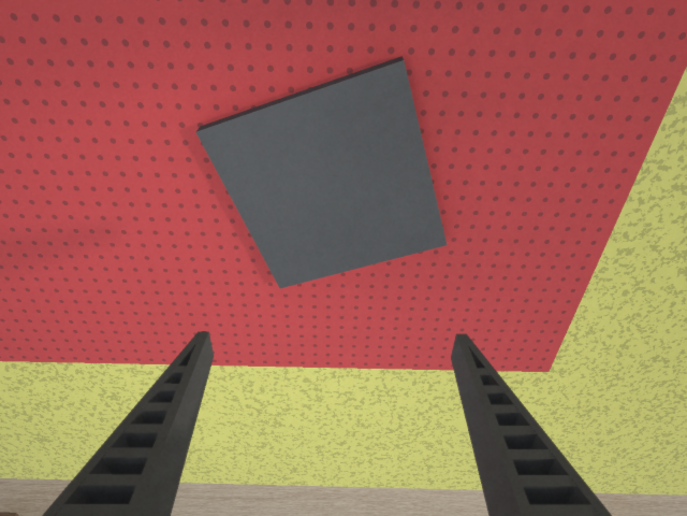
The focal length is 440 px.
The tile @ <331, 175> lies at roughly 22 centimetres from the camera.
The depth at the surface at <283, 456> is 38 centimetres.
In this photo, of the surface at <145, 326> and the surface at <224, 69>, the one closer to the camera is the surface at <224, 69>.
Measured from the camera, the surface at <178, 295> is 27 centimetres away.
The real-world distance between the surface at <230, 319> and the tile @ <331, 175> is approximately 13 centimetres.
By my estimate, the surface at <60, 430> is 36 centimetres from the camera.
The surface at <206, 447> lies at roughly 38 centimetres from the camera.
The range from the camera to the surface at <230, 319> is 29 centimetres.
